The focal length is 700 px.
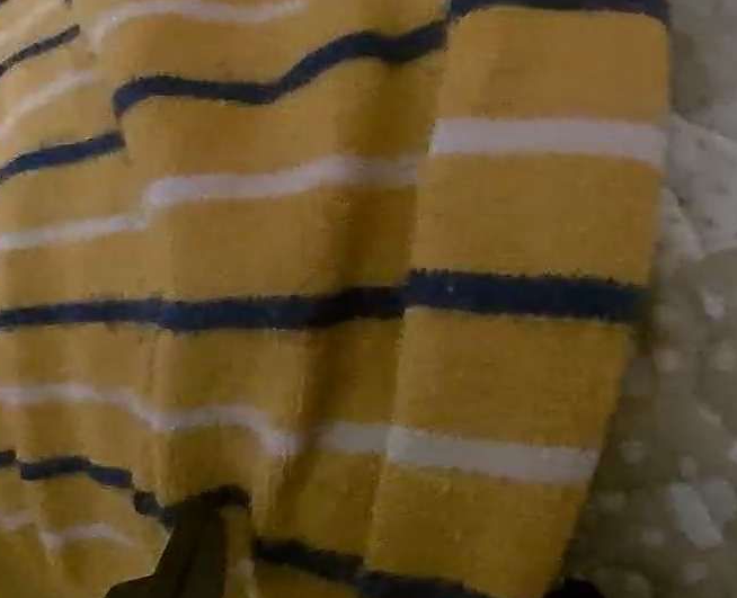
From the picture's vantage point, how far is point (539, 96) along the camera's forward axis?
0.091m

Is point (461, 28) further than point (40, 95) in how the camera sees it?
No

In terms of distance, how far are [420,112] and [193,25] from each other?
0.051 metres

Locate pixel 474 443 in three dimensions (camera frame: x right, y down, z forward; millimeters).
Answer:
(15, 20, 93)

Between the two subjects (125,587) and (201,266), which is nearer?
(125,587)

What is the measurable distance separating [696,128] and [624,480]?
2.21 inches

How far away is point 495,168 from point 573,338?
2.5 cm

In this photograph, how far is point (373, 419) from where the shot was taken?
0.354 ft

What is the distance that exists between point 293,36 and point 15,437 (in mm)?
122

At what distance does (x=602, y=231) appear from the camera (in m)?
0.088

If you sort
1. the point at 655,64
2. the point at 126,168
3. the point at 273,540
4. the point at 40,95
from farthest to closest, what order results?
the point at 40,95 → the point at 126,168 → the point at 273,540 → the point at 655,64

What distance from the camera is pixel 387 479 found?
9.9 centimetres

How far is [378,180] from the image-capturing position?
0.352 feet

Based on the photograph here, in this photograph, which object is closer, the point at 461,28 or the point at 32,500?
the point at 461,28

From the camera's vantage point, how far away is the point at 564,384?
0.089 meters

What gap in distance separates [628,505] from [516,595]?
25 millimetres

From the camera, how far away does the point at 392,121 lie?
0.107 m

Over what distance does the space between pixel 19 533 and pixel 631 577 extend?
161 mm

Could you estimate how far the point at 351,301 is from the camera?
109mm

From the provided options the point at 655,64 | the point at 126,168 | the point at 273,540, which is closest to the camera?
the point at 655,64

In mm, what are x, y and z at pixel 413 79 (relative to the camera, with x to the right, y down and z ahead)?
(7, -35, 106)

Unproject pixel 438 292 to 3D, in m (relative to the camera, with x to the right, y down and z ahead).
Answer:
(0.010, -0.001, 0.096)

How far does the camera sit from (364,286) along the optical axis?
0.357ft
